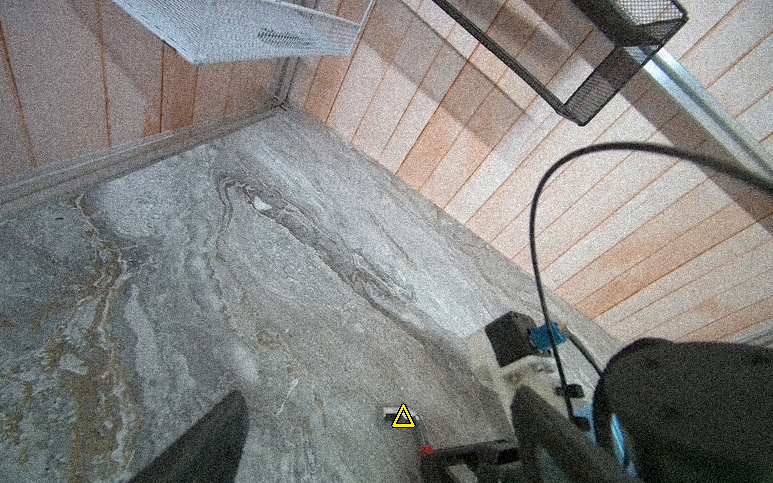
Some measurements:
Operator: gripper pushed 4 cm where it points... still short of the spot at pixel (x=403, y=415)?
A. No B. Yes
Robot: B
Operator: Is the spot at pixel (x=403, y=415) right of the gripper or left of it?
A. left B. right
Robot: B
